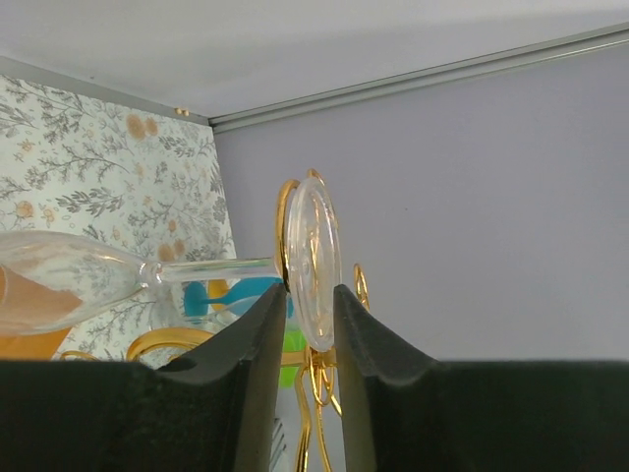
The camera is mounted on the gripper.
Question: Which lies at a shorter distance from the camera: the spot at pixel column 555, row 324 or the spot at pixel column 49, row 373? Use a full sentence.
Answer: Depth-wise, of the spot at pixel column 555, row 324 and the spot at pixel column 49, row 373, the nearer is the spot at pixel column 49, row 373.

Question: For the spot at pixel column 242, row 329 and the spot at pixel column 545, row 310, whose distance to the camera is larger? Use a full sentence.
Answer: Between the spot at pixel column 545, row 310 and the spot at pixel column 242, row 329, the one that lies farther from the camera is the spot at pixel column 545, row 310.

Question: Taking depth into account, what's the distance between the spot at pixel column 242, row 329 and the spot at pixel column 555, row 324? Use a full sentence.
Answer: The 3D distance between the spot at pixel column 242, row 329 and the spot at pixel column 555, row 324 comes to 0.859 meters.

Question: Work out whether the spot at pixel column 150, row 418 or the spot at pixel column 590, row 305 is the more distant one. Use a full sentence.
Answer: Of the pair the spot at pixel column 150, row 418 and the spot at pixel column 590, row 305, the one farther out is the spot at pixel column 590, row 305.

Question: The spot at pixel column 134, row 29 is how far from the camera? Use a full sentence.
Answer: Along the camera's viewing axis, the spot at pixel column 134, row 29 is 0.392 meters out.

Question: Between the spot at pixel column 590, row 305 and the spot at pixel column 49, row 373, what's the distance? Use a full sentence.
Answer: The spot at pixel column 590, row 305 and the spot at pixel column 49, row 373 sit about 0.924 meters from each other.

